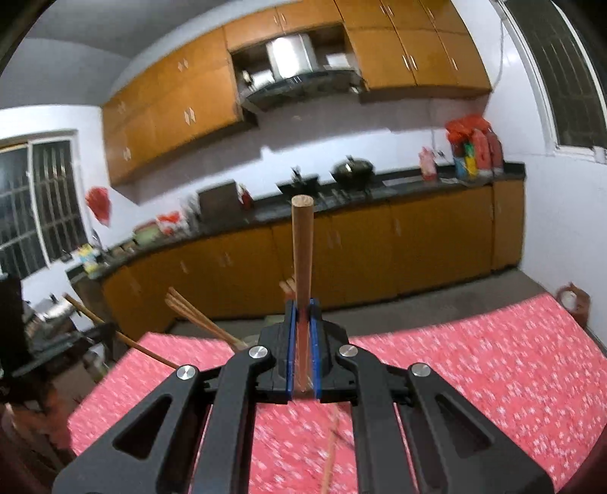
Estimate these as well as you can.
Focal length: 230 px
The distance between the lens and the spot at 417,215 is 131 cm.
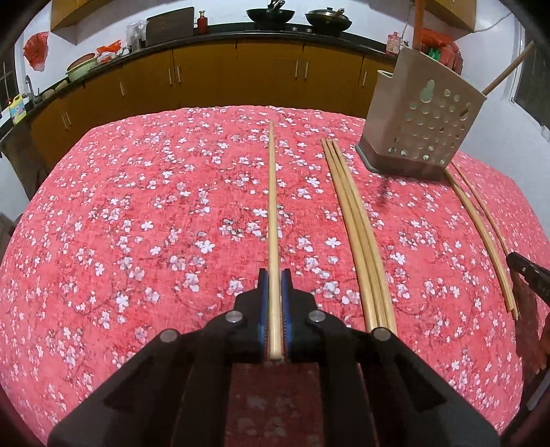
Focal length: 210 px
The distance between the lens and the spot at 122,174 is 19 cm.
